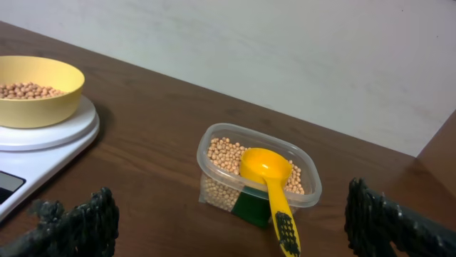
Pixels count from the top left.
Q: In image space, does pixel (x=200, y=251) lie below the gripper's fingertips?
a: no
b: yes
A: b: yes
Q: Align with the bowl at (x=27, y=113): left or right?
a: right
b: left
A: b: left
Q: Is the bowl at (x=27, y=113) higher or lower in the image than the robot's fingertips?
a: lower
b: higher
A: b: higher
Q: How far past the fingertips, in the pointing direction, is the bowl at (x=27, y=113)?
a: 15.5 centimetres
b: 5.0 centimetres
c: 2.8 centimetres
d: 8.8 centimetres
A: a: 15.5 centimetres
